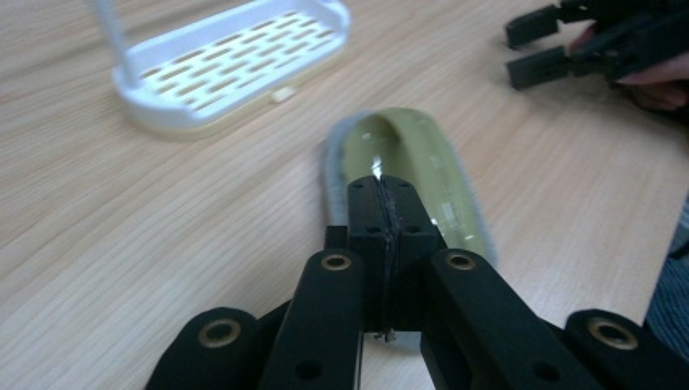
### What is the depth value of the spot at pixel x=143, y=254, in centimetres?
Its depth is about 17.3 centimetres.

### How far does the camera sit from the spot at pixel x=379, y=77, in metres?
0.268 metres, roughly.

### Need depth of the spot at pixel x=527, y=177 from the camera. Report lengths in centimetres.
Depth: 23.2 centimetres.

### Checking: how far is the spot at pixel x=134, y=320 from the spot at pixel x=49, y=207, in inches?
3.1 inches

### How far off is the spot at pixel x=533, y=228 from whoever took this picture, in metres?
It's roughly 0.211 metres from the lens.

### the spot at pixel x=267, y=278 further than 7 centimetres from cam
yes

